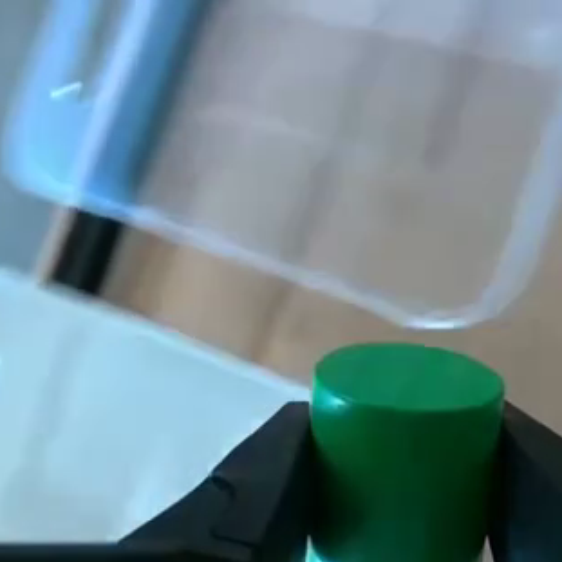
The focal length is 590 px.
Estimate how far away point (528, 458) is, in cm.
8.1
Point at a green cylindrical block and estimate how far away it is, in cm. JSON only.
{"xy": [405, 450], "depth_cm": 7.9}
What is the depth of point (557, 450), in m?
0.084
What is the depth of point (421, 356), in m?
0.096
